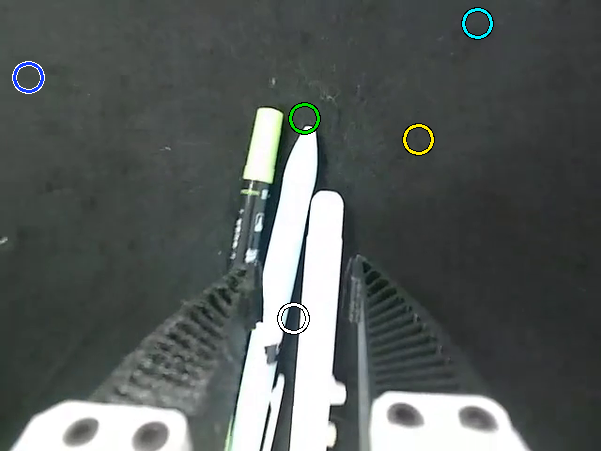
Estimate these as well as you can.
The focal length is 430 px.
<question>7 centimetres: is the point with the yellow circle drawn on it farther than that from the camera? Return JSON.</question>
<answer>{"value": true}</answer>
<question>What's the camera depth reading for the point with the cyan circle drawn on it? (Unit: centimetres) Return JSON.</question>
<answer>{"value_cm": 14.4}</answer>
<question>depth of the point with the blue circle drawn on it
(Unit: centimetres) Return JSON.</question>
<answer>{"value_cm": 16.7}</answer>
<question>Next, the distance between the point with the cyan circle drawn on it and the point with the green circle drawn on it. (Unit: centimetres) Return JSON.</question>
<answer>{"value_cm": 6.6}</answer>
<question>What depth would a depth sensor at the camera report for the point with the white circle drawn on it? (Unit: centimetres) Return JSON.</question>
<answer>{"value_cm": 14.8}</answer>
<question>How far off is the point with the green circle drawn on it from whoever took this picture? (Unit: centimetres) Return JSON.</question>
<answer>{"value_cm": 15.2}</answer>
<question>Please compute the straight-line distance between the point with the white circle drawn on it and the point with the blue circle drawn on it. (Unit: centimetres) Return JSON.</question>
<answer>{"value_cm": 13.9}</answer>
